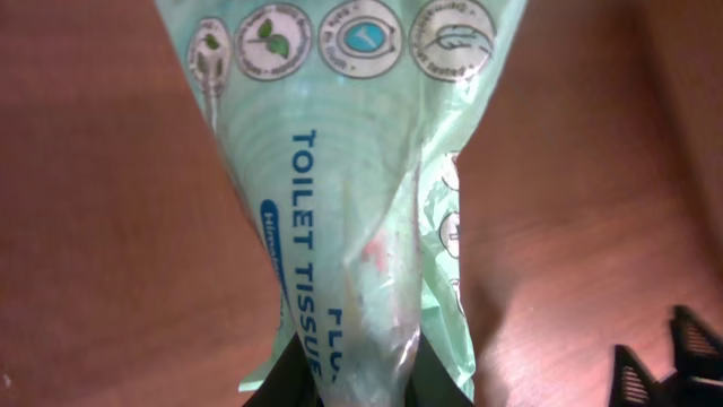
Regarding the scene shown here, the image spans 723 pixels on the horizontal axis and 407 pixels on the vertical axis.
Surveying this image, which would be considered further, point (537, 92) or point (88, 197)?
point (537, 92)

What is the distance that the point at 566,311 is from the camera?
558 millimetres

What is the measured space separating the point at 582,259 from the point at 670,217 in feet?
0.898

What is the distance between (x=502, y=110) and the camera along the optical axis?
57.0cm

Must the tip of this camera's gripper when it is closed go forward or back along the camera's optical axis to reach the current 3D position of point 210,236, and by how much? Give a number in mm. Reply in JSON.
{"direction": "forward", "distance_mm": 285}

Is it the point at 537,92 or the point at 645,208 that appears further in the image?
the point at 645,208

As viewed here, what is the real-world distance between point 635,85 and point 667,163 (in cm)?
16.9

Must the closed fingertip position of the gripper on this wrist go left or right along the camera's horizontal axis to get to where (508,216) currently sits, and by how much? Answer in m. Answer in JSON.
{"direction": "right", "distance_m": 0.217}

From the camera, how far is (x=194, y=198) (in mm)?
381

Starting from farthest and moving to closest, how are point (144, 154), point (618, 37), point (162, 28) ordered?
point (618, 37), point (162, 28), point (144, 154)

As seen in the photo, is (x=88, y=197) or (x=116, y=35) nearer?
(x=88, y=197)

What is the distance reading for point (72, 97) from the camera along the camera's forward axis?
351mm

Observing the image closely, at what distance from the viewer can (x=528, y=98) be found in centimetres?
59.6

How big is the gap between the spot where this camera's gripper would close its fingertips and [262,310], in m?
0.322

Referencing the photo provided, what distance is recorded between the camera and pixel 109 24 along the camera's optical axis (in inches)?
14.68

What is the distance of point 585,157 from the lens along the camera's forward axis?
0.631 meters

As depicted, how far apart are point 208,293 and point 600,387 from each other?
1.939 feet

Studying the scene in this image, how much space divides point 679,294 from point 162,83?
0.905 meters

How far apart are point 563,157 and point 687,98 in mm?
399

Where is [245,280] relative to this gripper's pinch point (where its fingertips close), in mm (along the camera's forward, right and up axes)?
(292, -123, -47)

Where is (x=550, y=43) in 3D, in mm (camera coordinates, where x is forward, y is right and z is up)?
(641, 331, 283)

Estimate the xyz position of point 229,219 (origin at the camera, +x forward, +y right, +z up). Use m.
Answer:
(0.390, -0.142, -0.017)

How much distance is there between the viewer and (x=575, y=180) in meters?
0.612

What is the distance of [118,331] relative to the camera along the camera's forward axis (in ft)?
1.105

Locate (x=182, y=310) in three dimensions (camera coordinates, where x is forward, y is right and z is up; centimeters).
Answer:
(36.0, -17.8, -10.5)

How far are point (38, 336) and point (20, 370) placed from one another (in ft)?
0.091

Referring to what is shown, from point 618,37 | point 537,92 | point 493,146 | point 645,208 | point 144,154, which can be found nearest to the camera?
point 144,154
